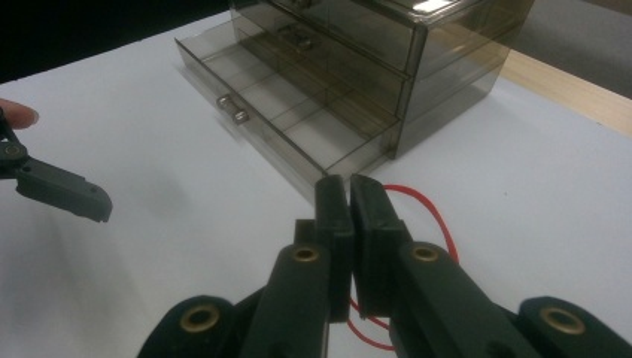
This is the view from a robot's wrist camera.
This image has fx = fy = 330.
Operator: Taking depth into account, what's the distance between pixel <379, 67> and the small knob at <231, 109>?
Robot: 125mm
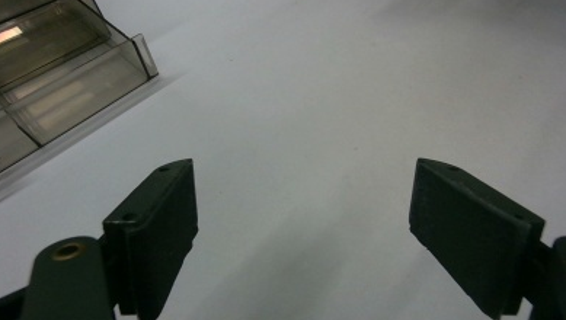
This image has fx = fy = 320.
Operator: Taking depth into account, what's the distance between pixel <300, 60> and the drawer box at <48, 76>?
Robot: 173mm
